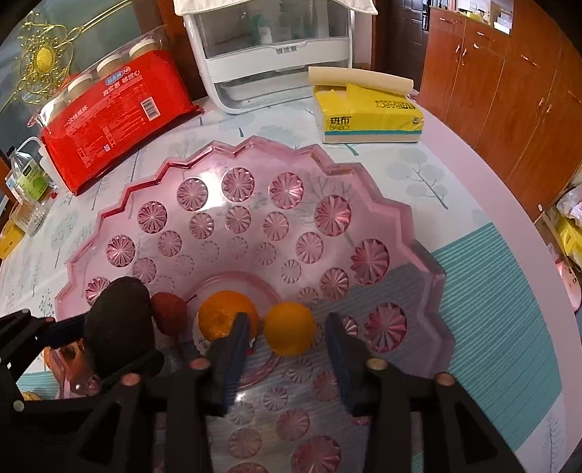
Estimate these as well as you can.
Find the real distance, not the image one, between the pink plastic fruit bowl at [247, 242] and the dark avocado at [120, 327]. No need to be exact. -> The pink plastic fruit bowl at [247, 242] and the dark avocado at [120, 327] sit about 12 cm from each other.
Need depth of the small red fruit at [169, 312] from the camera. No need to be exact. -> The small red fruit at [169, 312] is at a depth of 15 cm.
How far into the scene is the dark avocado at [120, 327], counting from the camera? No need to be exact. -> Looking through the camera, the dark avocado at [120, 327] is about 11 cm away.
What distance separates the smaller orange at [290, 328] from the camera? No need to be exact. -> From the lens, the smaller orange at [290, 328] is about 14 cm away.
How far off is the pink plastic fruit bowl at [247, 242] from whoever took this picture? No need to be exact. -> The camera depth at the pink plastic fruit bowl at [247, 242] is 20 cm.
For this image, is the camera closer to the larger orange at [223, 312] or not, when compared with the yellow tissue pack at [368, 117]? Return a boolean. -> true
Please report the distance between the lens and the surface at [372, 189]. No need to be exact. -> The surface at [372, 189] sits 15 cm from the camera.
